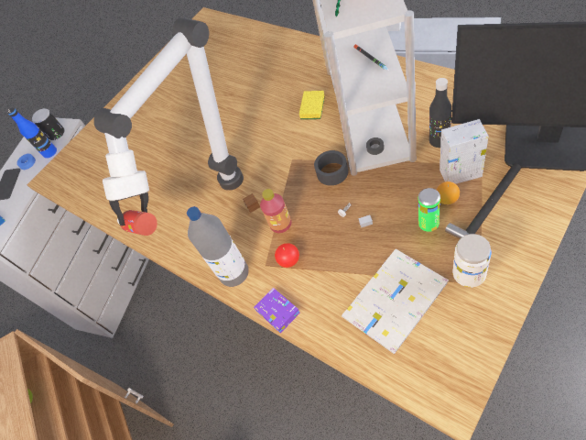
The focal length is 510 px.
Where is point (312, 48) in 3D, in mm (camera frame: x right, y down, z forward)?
(73, -636, 1882)

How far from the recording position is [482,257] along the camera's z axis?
1151 mm

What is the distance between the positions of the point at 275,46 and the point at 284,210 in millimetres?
828

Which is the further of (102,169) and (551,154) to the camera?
(102,169)

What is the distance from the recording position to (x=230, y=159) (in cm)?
151.2

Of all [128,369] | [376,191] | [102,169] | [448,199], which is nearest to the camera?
[448,199]

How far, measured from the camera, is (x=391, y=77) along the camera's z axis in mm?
1347

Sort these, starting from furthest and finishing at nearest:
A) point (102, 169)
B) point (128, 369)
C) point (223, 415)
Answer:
point (128, 369)
point (223, 415)
point (102, 169)

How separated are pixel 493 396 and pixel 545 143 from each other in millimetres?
1034

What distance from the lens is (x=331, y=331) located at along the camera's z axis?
1.27 meters

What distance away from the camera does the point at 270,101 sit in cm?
177.6

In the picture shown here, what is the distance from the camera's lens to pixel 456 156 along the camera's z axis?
1.33 m

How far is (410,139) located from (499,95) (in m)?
0.25

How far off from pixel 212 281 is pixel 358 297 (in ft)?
1.36

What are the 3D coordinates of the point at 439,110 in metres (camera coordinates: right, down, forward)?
(0.400, -0.300, 1.393)

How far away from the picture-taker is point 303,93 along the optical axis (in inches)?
67.84

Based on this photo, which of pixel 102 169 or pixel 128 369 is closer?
pixel 102 169

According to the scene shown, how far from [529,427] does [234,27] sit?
190.7 centimetres

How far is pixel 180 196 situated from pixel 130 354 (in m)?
1.10

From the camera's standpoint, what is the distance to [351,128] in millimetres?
1603

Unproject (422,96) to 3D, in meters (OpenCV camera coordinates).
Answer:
(0.417, -0.397, 1.637)

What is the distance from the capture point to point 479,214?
52.63 inches

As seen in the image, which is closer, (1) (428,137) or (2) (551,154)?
(2) (551,154)
